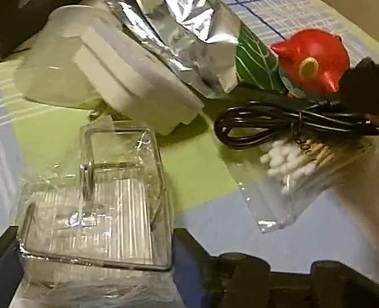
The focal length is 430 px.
Out of the crumpled silver foil bag seen at 169,24 and the white plug adapter seen at 140,83, closest to the camera is the white plug adapter.
Out of the spot at 1,199 and the spot at 4,118, closest to the camera is the spot at 1,199.
Out of the spot at 26,46 and the spot at 330,94, closest to the camera is the spot at 330,94.
Out of the spot at 304,228 and the spot at 275,63, closest to the camera is the spot at 304,228.
